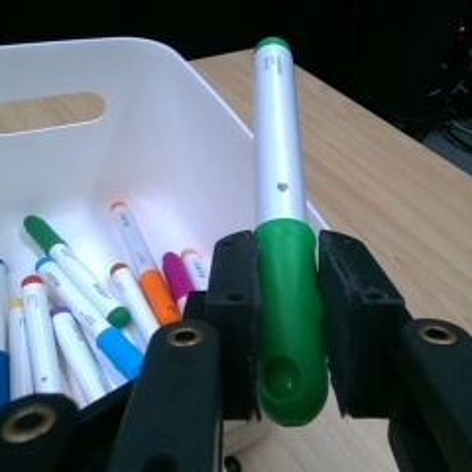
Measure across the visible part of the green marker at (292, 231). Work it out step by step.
Real size ≈ 1.5 cm
Edges: (256, 232), (313, 231)
Size in pixels = sqrt((313 - 256)^2 + (232 - 231)^2) = 57 px
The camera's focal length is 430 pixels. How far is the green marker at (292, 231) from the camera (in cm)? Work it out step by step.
Depth = focal length * real size / size in pixels = 430 * 1.5 / 57 = 11.3 cm
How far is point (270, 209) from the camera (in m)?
0.117
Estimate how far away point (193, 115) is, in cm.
29.2
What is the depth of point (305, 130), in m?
0.518
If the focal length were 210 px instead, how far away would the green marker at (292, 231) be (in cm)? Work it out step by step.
Depth = focal length * real size / size in pixels = 210 * 1.5 / 57 = 5.5 cm
